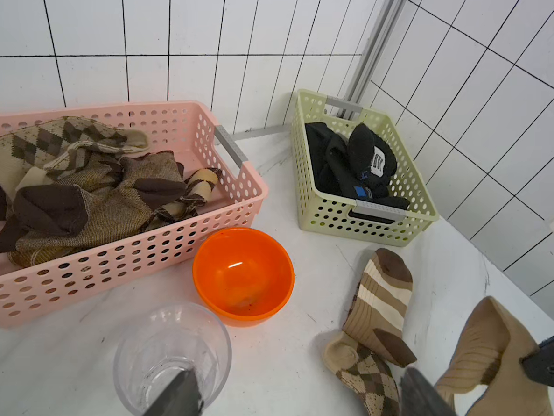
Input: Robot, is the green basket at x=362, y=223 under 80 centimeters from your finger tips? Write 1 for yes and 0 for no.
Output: 1
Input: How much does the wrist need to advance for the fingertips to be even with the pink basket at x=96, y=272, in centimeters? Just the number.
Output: 18.1
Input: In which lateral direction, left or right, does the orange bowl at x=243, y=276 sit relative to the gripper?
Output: left
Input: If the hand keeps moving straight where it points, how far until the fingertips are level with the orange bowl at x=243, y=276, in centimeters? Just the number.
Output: 24.1
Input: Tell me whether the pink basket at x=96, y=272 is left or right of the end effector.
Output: left
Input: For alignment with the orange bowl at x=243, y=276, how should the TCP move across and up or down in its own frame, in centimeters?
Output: left by 5.3 / down by 15.9
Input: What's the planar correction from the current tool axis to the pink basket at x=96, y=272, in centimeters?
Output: left by 18.6 / down by 10.5
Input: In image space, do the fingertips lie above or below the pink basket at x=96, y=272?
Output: below
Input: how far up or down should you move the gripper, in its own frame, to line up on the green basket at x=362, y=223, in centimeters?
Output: down by 15.4
